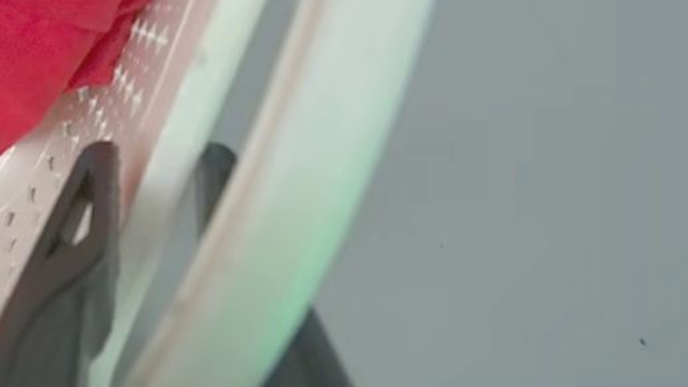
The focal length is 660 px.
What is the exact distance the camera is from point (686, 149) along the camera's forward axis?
1.713 ft

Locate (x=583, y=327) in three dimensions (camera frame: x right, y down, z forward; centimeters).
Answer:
(15.3, 8.8, 51.2)

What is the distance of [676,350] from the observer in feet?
1.76

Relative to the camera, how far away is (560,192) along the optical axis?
1.620 feet

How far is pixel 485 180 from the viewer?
0.47 meters

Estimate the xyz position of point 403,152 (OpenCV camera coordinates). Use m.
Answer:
(0.036, -0.027, 0.451)

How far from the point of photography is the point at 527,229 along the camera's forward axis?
19.26 inches

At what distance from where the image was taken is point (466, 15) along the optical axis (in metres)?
0.45

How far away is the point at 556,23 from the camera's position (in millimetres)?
474

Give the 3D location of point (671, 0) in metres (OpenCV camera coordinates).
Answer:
(0.211, -0.130, 0.499)

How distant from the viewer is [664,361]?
0.54 metres

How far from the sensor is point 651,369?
53.3cm
